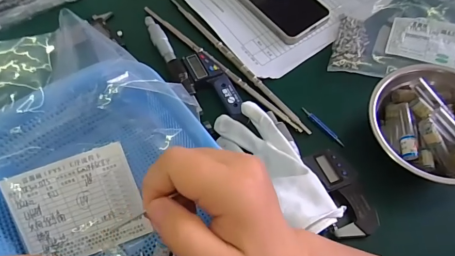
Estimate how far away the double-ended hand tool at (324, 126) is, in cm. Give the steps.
Edges: (302, 107), (344, 146)
True size parallel to the image plane ≈ 6.2 cm
Size in the image = √((344 − 302)² + (146 − 107)²) = 57 px
Focal length ≈ 330 px
Depth = focal length × true size ÷ size in the image = 330 × 6.2 ÷ 57 = 35.9 cm
